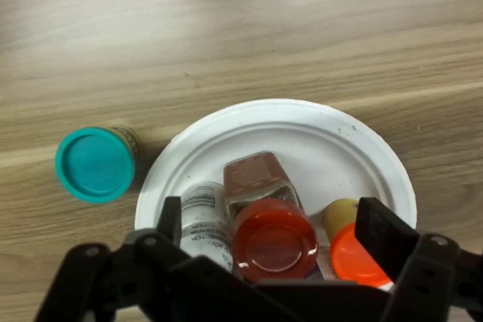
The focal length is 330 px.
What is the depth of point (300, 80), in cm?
24.4
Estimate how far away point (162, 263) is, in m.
0.10
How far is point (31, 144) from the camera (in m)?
0.27
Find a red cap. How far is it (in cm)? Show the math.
Pixel: (275, 243)
Edges: (232, 243), (315, 235)
Size in the image = sqrt((315 - 232)^2 + (243 - 235)^2) = 83 px
True size ≈ 4.1 cm
Distance from the camera = focal length * true size / size in the image = 330 * 4.1 / 83 = 16.3 cm
